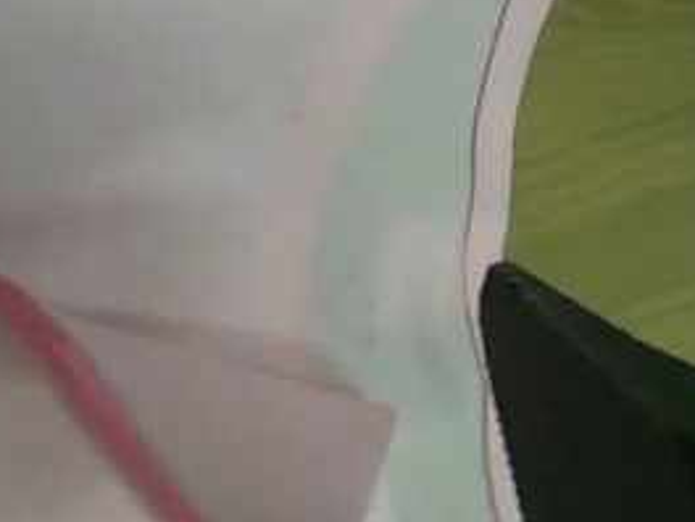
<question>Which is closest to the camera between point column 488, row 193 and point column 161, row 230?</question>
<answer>point column 161, row 230</answer>
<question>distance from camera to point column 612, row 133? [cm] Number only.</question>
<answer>26.0</answer>
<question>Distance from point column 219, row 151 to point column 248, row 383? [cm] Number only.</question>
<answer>4.9</answer>
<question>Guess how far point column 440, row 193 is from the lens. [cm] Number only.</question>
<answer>22.8</answer>
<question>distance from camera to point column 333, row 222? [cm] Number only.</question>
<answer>21.1</answer>
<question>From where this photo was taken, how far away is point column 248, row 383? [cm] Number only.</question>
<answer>20.9</answer>
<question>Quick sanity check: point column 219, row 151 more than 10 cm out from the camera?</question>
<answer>Yes.</answer>
